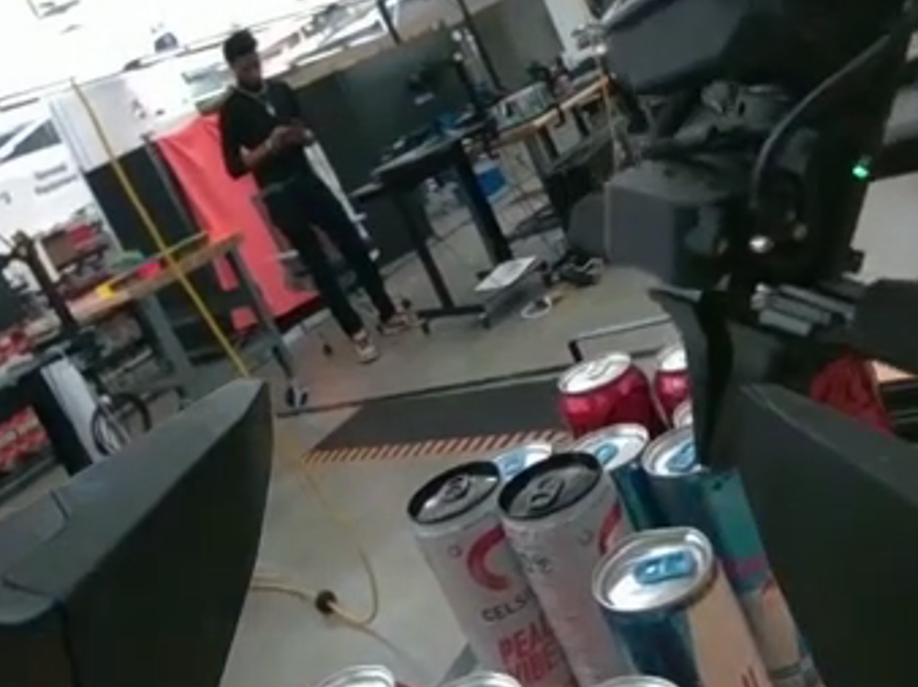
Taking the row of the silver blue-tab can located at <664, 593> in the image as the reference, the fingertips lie above it.
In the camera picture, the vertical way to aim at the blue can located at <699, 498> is down.
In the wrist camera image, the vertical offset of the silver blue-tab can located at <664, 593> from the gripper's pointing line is 7 inches down.
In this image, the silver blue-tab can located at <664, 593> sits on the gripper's right.
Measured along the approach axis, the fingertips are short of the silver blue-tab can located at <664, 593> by 7 inches.
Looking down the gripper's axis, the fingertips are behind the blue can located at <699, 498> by 10 inches.
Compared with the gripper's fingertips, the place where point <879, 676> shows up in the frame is lower.
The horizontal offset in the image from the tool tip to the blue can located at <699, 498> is 5 inches to the right.
